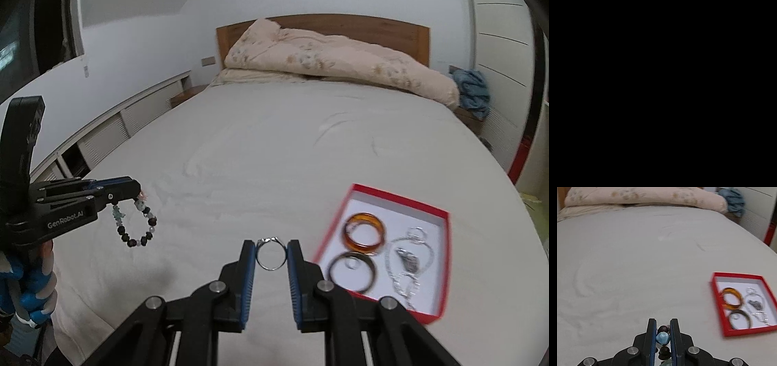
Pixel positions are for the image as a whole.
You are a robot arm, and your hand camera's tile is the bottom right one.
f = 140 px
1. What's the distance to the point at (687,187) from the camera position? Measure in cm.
123.2 centimetres
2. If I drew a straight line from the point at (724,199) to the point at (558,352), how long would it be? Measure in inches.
67.0 inches
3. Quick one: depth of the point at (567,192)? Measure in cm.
114.5 centimetres
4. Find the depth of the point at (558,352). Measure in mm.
234 millimetres
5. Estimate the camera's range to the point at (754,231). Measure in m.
1.439 metres
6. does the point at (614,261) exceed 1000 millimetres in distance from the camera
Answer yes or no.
No
